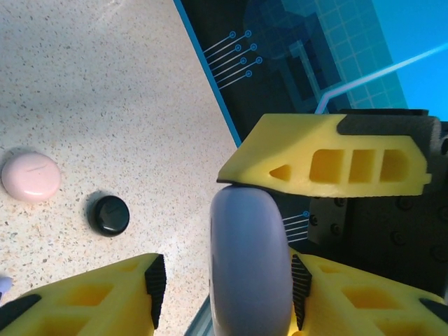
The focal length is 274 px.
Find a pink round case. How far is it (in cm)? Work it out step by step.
Position in the image: (30, 177)
Edges: (27, 152), (35, 201)
Size in the image = √((35 − 27)² + (201 − 152)²) = 50 px
True size ≈ 4.8 cm
Distance = focal length × true size / size in the image = 274 × 4.8 / 50 = 26.3 cm
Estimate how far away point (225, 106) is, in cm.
78.1
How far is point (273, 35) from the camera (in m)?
0.683
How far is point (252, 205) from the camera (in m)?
0.074
